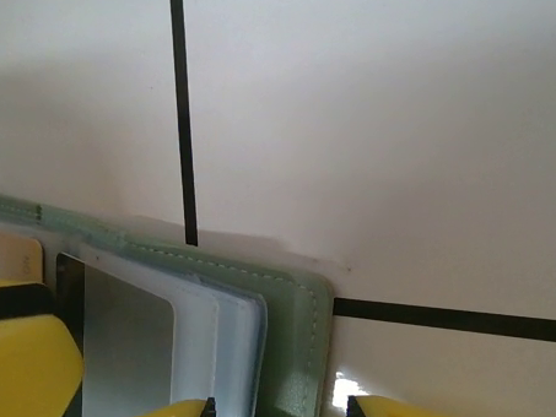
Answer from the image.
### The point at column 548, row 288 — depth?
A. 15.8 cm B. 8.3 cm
B

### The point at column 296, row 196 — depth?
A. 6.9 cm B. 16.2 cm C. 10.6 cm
C

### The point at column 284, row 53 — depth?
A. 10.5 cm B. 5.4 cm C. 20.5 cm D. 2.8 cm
A

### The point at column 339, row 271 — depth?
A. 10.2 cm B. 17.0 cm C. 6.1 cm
A

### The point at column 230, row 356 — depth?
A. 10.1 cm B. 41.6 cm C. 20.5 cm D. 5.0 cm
A

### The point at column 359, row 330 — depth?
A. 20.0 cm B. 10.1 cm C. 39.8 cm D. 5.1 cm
B

